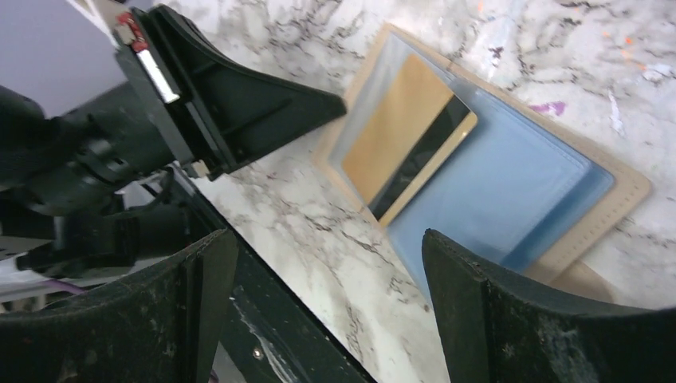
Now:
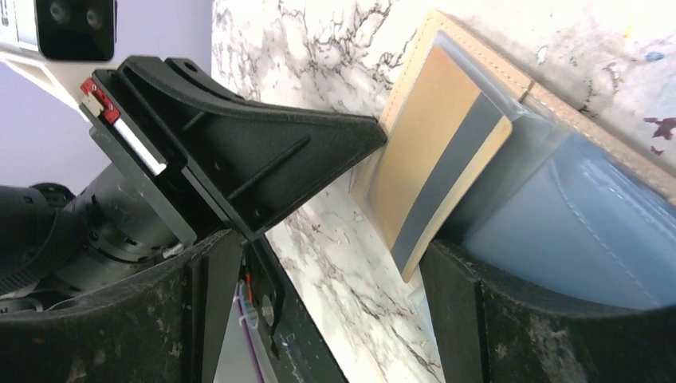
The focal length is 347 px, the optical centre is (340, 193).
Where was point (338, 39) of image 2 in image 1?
[298, 20]
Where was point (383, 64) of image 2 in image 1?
[336, 35]
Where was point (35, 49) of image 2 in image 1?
out of view
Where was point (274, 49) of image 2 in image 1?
[232, 33]
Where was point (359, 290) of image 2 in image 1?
[313, 214]
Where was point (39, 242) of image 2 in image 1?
[44, 146]
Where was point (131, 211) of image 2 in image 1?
[131, 128]
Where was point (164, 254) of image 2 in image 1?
[146, 180]
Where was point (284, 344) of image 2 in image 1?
[232, 298]
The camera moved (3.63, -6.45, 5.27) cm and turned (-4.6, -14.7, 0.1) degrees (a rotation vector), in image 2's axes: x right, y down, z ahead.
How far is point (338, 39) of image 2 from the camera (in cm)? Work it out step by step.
Same point in image 1: (298, 20)
Lens distortion: small
With the camera's turn undone = (298, 20) rotated by (4.6, 14.7, -0.1) degrees = (387, -17)
Disparity in y = -17 − 39 = -56 px
Pixels from centre = -17 − 193 = -210 px
Depth = (focal length × move down − pixels from centre × move ahead) / disparity = (347 × (-6.45) − (-210) × 5.27) / (-56) = (-2238.15 − (-1106.7)) / (-56) = -1131.45 / (-56) = 20.2 cm
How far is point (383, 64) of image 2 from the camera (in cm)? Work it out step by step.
Same point in image 1: (336, 35)
Lens distortion: small
With the camera's turn undone = (336, 35) rotated by (4.6, 14.7, -0.1) degrees = (428, -6)
Disparity in y = -6 − 64 = -70 px
Pixels from centre = -6 − 193 = -199 px
Depth = (focal length × move down − pixels from centre × move ahead) / disparity = (347 × (-6.45) − (-199) × 5.27) / (-70) = (-2238.15 − (-1048.73)) / (-70) = -1189.42 / (-70) = 17.0 cm
